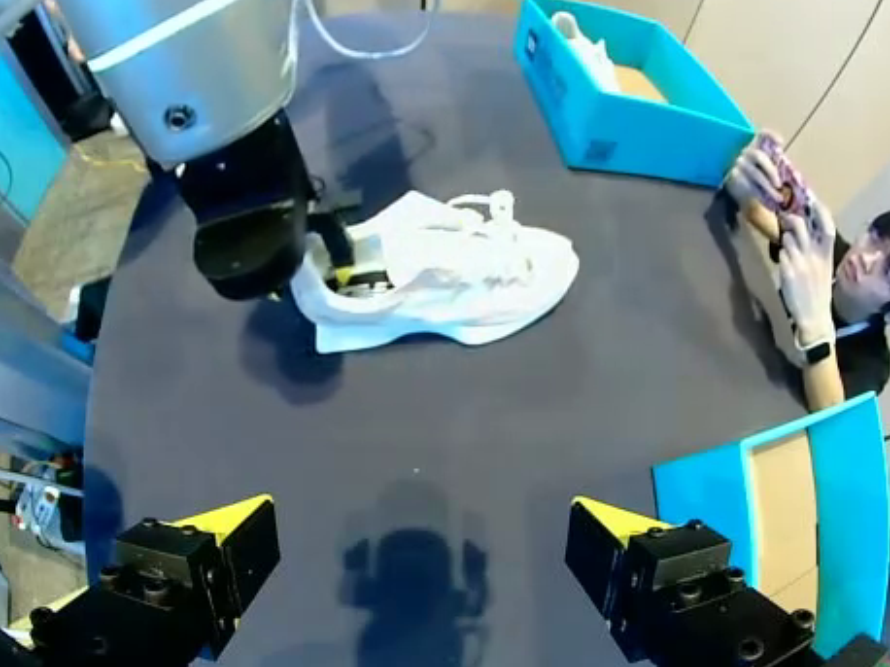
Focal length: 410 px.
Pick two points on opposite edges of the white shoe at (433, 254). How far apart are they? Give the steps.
Real span ~ 12.4 cm
Opposite edges: (431, 199), (438, 333)
Span in the image = sqrt((438 - 431)**2 + (333 - 199)**2) = 134 px
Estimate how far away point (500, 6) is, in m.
1.277
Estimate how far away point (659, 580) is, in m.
0.065
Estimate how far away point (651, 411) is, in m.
0.394
